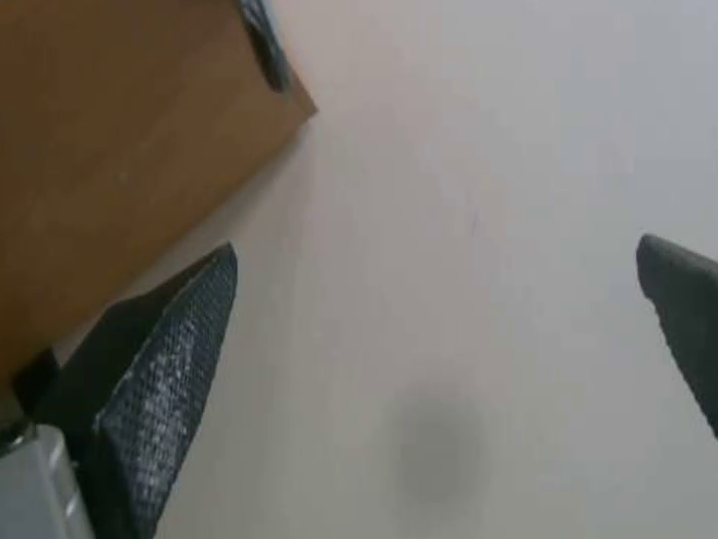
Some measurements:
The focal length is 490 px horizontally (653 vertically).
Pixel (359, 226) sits 566mm from the camera.
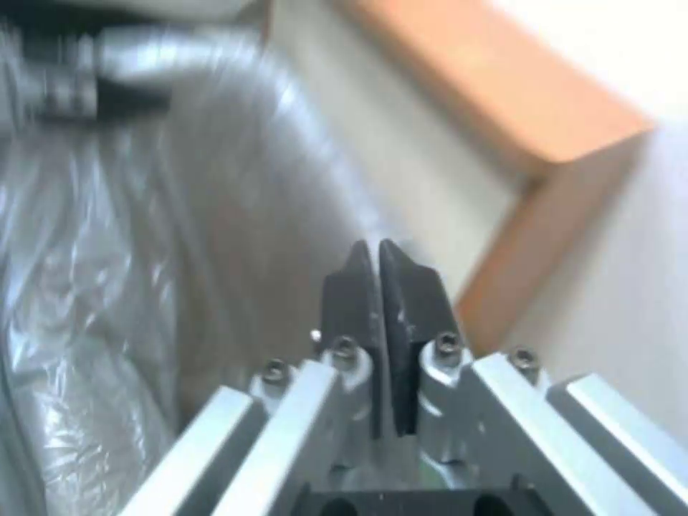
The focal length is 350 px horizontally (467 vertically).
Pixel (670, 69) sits 419mm from the camera.
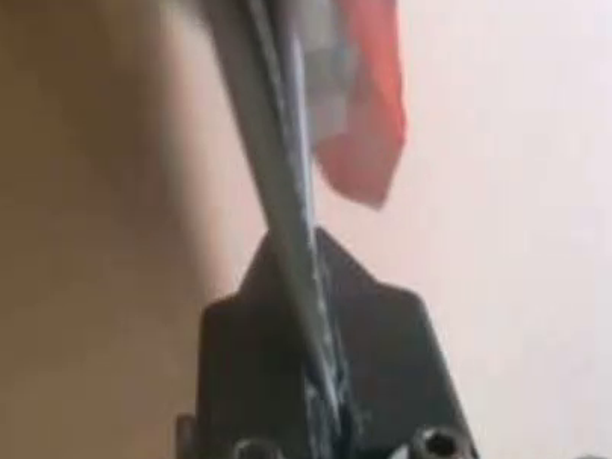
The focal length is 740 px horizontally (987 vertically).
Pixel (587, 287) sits 417mm from the camera.
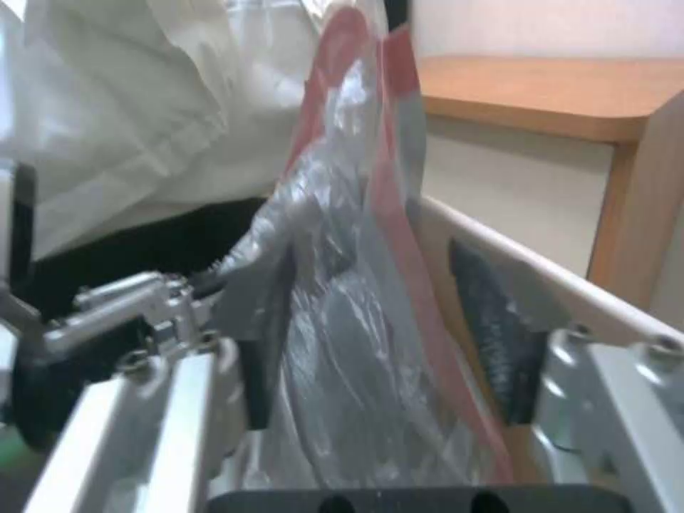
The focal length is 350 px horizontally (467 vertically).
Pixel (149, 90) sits 377mm from the camera.
